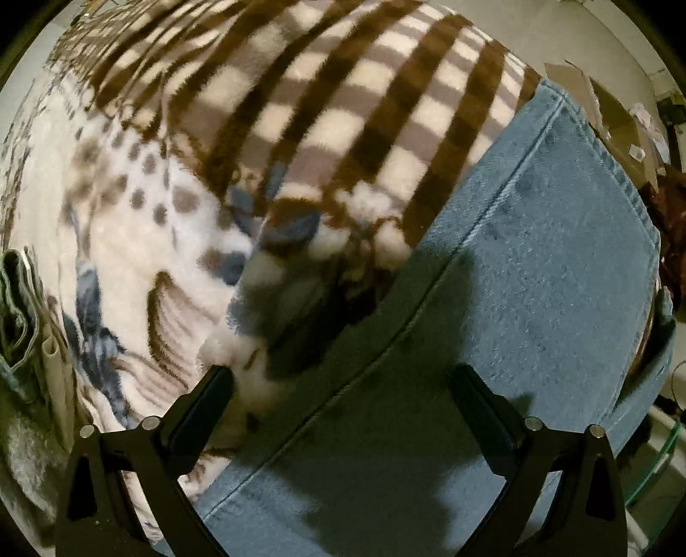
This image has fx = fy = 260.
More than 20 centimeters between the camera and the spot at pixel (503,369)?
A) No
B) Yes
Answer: A
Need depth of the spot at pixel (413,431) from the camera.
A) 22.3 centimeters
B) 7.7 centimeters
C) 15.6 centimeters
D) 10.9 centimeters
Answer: D
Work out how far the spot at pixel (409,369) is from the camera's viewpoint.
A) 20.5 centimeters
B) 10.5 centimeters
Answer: B
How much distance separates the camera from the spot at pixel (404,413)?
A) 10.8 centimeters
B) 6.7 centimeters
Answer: A
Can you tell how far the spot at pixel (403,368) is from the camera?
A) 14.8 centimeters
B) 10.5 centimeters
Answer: B
